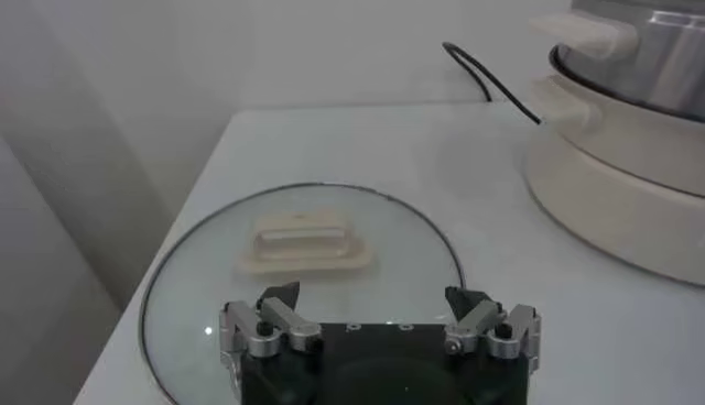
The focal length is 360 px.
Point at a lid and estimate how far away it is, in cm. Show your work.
Location: (388, 288)
Endpoints: (140, 338), (435, 227)
Size in pixels = sqrt((435 - 140)^2 + (338 - 227)^2) = 315 px
Actual size ≈ 28.8 cm
Depth = focal length * actual size / size in pixels = 360 * 28.8 / 315 = 32.9 cm
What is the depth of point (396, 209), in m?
0.41
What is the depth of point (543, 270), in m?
0.35
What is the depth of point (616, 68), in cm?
29.3
